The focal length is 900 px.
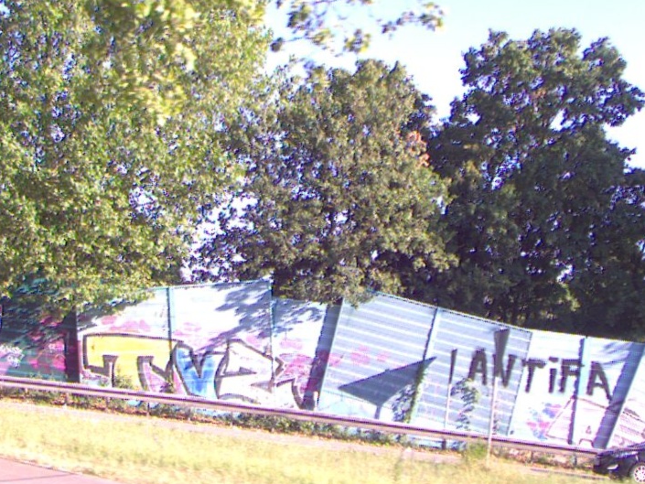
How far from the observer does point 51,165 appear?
30.6 meters

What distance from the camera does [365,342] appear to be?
29.1 metres

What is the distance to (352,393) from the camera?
28897mm

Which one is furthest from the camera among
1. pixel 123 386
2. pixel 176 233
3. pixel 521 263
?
pixel 521 263

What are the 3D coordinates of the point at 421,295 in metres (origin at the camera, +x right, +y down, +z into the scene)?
(3.51, 1.86, 32.92)

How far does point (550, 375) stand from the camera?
29322 millimetres

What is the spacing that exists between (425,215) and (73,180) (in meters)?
11.9

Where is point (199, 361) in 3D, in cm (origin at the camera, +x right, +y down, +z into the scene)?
(-399, 373, 2895)

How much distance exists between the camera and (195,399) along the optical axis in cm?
2754

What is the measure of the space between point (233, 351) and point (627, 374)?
1248cm

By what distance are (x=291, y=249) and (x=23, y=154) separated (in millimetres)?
9260

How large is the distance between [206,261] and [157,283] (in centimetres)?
192

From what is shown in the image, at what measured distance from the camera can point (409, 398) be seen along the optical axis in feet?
94.8

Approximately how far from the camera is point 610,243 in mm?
35194

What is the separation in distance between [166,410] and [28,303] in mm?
5605

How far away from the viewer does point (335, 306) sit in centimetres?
2940

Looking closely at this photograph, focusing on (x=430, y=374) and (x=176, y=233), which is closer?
(x=430, y=374)

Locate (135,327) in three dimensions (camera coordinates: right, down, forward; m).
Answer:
(-6.11, 2.64, 29.08)

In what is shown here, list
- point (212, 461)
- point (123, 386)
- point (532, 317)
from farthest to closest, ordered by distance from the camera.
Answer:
1. point (532, 317)
2. point (123, 386)
3. point (212, 461)

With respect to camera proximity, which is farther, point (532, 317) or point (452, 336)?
point (532, 317)

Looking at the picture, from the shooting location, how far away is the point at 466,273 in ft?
107

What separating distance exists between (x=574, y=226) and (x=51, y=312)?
19.7 m

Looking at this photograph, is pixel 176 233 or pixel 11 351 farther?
pixel 176 233
